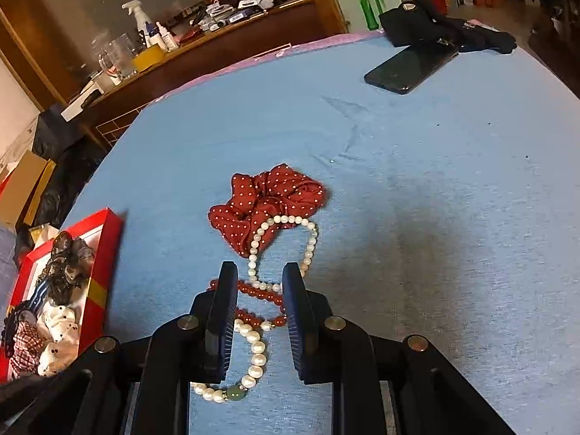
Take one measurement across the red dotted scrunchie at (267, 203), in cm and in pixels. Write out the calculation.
Real size ≈ 9.0 cm
Edge pixels: (218, 231), (304, 174)
Size in the image = √((304 − 218)² + (231 − 174)²) = 103 px
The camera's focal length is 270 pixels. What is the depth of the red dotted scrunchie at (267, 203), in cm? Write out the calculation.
Depth = focal length × real size ÷ size in the image = 270 × 9.0 ÷ 103 = 23.6 cm
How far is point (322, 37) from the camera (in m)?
0.625
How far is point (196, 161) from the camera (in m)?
0.370
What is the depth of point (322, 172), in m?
0.258
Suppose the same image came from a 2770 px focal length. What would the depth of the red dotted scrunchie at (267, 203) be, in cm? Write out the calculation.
Depth = focal length × real size ÷ size in the image = 2770 × 9.0 ÷ 103 = 242.0 cm
